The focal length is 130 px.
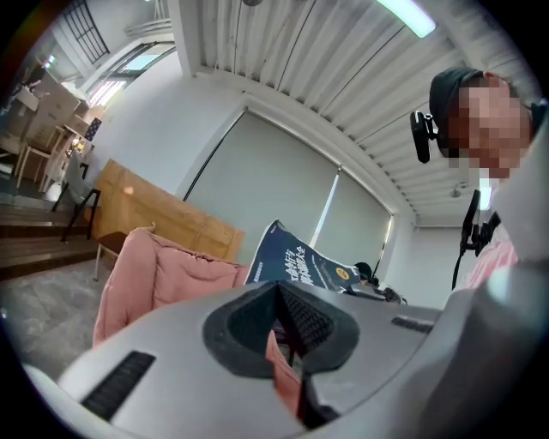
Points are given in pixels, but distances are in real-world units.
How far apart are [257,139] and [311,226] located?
1.412 meters

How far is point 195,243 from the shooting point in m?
1.103

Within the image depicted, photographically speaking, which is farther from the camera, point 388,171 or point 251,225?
point 388,171

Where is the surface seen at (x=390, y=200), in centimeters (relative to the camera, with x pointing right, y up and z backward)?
(223.3, 35.3, -200.3)

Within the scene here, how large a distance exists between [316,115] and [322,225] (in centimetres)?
162.1

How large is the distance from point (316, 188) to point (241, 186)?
1041 millimetres

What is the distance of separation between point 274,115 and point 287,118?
7.76 inches

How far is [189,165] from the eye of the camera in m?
1.175

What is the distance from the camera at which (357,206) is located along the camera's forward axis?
1981 millimetres

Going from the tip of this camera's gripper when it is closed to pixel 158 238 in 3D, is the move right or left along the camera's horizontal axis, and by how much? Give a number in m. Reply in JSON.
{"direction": "left", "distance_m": 0.461}

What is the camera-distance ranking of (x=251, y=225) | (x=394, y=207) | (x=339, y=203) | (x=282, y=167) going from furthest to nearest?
(x=394, y=207)
(x=339, y=203)
(x=282, y=167)
(x=251, y=225)

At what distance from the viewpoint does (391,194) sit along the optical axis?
1946 mm

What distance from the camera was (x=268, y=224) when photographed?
1548mm

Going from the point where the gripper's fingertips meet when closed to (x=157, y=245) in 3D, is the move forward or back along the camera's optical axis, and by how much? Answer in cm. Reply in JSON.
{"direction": "forward", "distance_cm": 27.2}

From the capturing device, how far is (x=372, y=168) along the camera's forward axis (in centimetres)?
178.7

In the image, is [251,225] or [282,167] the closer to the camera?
[251,225]

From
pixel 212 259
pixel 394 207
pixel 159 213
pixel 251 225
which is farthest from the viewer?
pixel 394 207

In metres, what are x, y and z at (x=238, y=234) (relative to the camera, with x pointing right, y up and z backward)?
(-0.362, -0.161, -1.252)

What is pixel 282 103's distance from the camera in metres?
1.457

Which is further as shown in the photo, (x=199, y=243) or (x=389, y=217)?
(x=389, y=217)

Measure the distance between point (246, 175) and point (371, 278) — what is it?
5.491 feet

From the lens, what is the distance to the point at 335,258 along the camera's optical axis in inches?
69.63

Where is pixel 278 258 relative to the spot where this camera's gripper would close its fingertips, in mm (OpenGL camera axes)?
(-3, -12, -96)

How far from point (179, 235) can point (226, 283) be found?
0.867 m

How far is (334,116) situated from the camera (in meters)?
1.449

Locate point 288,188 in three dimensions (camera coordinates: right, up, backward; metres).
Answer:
(0.174, 0.396, -1.659)

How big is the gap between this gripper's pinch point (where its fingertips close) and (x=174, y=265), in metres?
0.493
